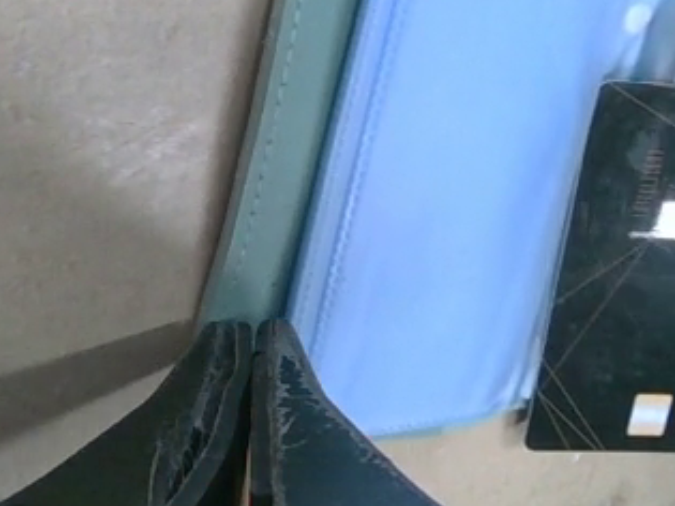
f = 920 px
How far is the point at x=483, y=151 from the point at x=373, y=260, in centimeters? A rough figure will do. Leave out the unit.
3
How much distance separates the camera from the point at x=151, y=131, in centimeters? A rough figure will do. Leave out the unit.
13
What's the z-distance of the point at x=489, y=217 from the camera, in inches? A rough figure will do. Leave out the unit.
7
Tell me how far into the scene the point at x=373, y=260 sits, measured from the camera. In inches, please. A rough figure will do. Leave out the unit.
6
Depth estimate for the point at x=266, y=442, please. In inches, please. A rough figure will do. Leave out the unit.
4
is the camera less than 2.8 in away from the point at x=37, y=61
nope
